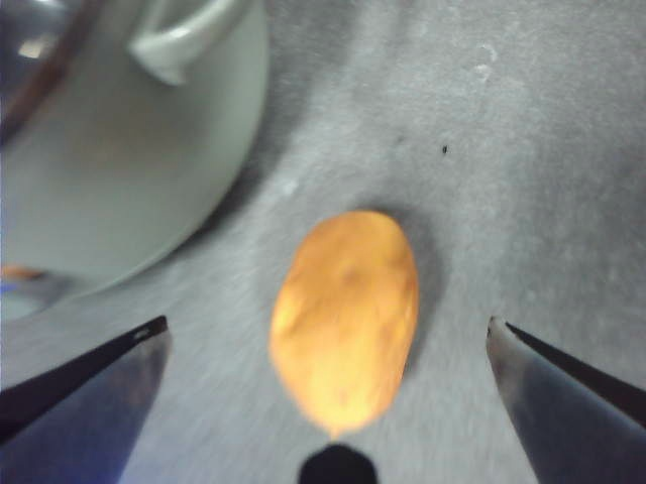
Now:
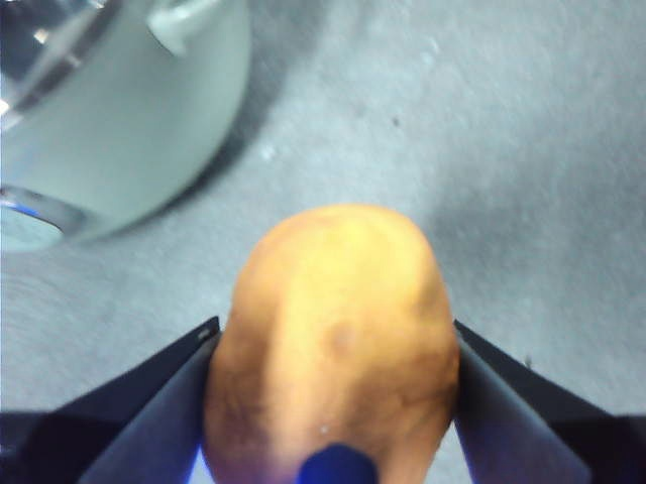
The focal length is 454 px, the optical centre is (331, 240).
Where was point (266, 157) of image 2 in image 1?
[288, 192]
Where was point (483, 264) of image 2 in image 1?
[560, 330]
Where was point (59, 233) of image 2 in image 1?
[39, 302]
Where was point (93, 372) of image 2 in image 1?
hidden
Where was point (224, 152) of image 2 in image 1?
[239, 186]
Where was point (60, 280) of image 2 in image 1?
[54, 336]
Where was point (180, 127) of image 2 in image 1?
[181, 170]
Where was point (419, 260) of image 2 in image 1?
moved
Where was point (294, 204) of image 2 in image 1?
hidden
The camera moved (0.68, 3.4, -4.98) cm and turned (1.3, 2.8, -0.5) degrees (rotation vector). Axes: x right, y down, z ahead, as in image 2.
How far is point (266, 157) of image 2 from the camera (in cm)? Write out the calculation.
In image 1: (288, 192)
Lens distortion: small
With the camera's turn undone = (288, 192) rotated by (-1.3, -2.8, 0.5) degrees = (266, 202)
Parallax in y = 202 − 157 = 45 px
Pixels from centre = 202 − 240 = -38 px
Depth = (focal length × move down − pixels from centre × move ahead) / parallax = (454 × 3.4 − (-38) × (-4.98)) / 45 = (1543.6 − 189.24) / 45 = 1354.36 / 45 = 30.1 cm
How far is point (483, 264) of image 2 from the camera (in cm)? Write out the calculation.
In image 1: (560, 330)
Lens distortion: small
With the camera's turn undone = (560, 330) rotated by (-1.3, -2.8, 0.5) degrees = (533, 340)
Parallax in y = 340 − 264 = 76 px
Pixels from centre = 340 − 240 = 100 px
Depth = (focal length × move down − pixels from centre × move ahead) / parallax = (454 × 3.4 − 100 × (-4.98)) / 76 = (1543.6 − (-498)) / 76 = 2041.6 / 76 = 26.9 cm
